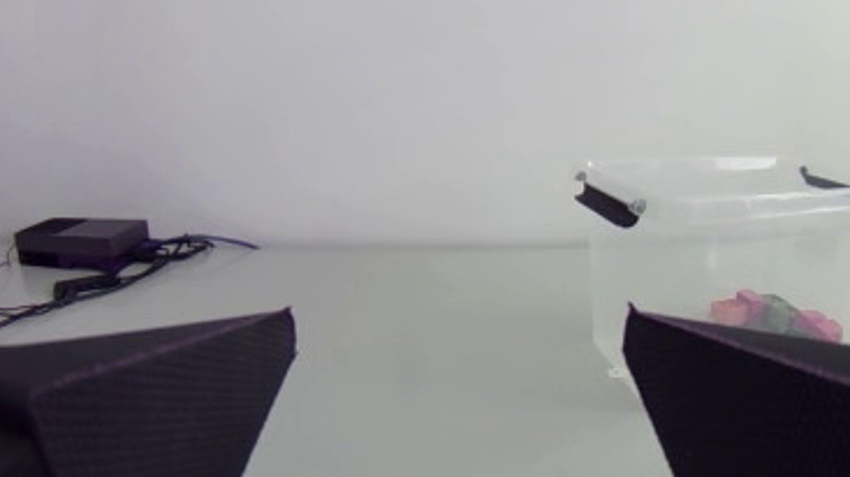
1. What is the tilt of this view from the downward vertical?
73°.
